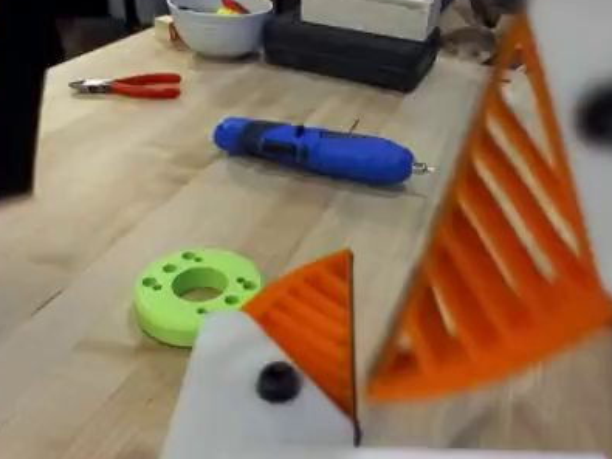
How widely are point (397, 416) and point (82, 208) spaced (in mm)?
332

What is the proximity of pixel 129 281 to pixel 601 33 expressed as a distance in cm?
39.3

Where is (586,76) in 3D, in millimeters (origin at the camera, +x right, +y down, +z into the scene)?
(48, -26, 95)

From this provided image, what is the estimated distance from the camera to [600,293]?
108mm

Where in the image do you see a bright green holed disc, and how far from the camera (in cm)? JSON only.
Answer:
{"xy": [194, 293], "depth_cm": 41.8}

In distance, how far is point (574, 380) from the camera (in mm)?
365

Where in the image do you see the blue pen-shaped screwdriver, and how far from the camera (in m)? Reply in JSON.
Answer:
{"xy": [309, 149], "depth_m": 0.561}

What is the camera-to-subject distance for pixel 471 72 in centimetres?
88.4

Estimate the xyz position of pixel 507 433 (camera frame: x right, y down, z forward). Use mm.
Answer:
(122, 123, 330)

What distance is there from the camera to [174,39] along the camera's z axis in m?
0.913

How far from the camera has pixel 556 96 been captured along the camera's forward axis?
0.099 m

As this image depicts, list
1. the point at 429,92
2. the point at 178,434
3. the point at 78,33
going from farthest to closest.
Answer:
the point at 78,33 > the point at 429,92 > the point at 178,434

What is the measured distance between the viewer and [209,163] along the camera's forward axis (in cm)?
59.4

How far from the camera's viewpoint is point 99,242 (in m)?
0.471

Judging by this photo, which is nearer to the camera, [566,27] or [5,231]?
[566,27]

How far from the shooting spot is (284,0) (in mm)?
977

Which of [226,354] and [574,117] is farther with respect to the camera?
[226,354]

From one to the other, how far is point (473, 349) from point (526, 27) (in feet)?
0.226

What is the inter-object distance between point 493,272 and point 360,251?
35.4 centimetres
